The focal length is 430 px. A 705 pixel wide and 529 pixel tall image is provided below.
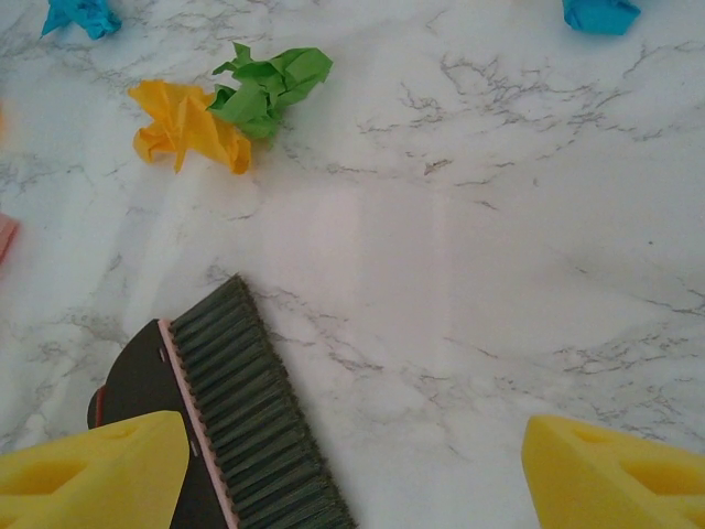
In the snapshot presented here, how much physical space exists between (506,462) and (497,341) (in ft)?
0.17

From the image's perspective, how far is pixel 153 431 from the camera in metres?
0.08

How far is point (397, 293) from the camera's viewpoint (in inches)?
8.53

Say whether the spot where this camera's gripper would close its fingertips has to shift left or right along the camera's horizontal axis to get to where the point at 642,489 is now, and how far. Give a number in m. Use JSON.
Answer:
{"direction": "right", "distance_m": 0.041}

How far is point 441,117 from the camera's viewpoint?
0.23m

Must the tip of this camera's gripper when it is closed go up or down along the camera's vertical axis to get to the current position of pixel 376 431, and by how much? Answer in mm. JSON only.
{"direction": "down", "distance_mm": 42}

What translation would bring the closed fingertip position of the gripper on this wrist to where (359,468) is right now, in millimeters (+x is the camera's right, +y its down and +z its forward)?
(3, 60, 113)

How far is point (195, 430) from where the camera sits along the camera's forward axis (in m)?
0.22

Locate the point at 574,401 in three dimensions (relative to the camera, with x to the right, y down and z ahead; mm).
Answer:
(92, 55, 178)

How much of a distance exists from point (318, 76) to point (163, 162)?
12.7cm

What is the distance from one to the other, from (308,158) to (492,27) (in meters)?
0.12

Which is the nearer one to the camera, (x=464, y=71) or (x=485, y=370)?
(x=485, y=370)

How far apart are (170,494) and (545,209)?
183 millimetres

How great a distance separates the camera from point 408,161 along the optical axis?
0.23m

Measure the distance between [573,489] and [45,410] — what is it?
0.34 metres

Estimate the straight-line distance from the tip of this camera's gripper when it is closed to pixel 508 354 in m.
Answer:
0.12

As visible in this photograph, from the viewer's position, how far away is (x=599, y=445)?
7.4cm

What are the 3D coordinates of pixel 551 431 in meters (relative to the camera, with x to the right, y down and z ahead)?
(0.038, 0.031, 0.081)

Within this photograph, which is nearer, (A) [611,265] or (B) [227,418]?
(A) [611,265]

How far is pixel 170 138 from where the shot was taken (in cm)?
27.8

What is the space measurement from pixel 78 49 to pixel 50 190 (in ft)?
0.42

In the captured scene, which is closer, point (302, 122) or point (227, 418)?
point (227, 418)

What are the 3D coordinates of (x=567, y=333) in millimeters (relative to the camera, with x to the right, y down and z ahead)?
(92, 28, 185)

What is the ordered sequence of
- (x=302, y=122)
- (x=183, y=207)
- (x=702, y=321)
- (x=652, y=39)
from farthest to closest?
(x=183, y=207), (x=302, y=122), (x=652, y=39), (x=702, y=321)

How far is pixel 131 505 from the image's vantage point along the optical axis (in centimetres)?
7.3

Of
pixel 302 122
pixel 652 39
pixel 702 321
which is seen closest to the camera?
pixel 702 321

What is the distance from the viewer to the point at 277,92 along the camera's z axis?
0.792ft
